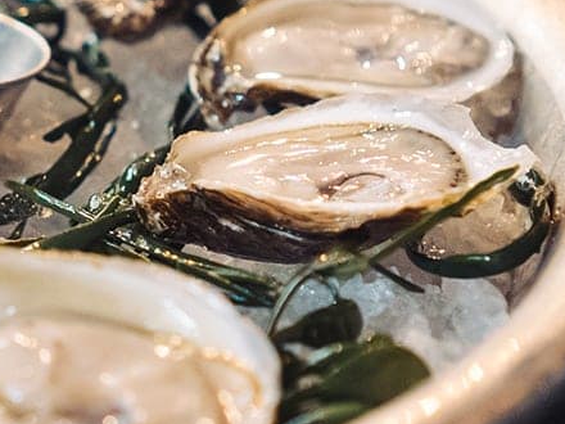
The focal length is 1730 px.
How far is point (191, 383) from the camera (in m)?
0.29
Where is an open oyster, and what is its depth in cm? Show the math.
Location: (320, 175)
Edge pixels: (139, 206), (528, 148)
Size in pixels = √((528 - 139)² + (206 - 148)²) = 393 px
True size ≈ 7.9 cm
Distance from the camera = focal length × true size / size in pixels = 1730 × 7.9 / 393 = 34.8 cm
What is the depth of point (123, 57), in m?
0.45
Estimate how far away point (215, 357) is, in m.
0.30
